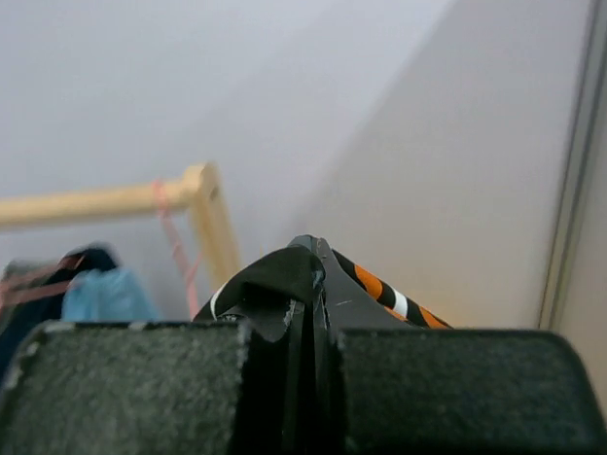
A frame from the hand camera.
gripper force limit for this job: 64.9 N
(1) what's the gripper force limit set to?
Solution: it's set to 64.9 N.
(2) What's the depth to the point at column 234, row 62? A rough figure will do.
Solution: ~55cm
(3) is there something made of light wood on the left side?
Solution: yes, there's a light wooden frame on the left.
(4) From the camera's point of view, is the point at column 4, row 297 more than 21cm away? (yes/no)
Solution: yes
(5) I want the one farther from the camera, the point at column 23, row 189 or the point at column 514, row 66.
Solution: the point at column 23, row 189
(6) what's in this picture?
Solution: a gripper with two dark speckled pads is in front of a pale wall, with a dark cloth-like thing with orange and white stripes between the pads and a light wooden frame with blue and dark fabric off to the left.
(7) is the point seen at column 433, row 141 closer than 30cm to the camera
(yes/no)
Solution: no
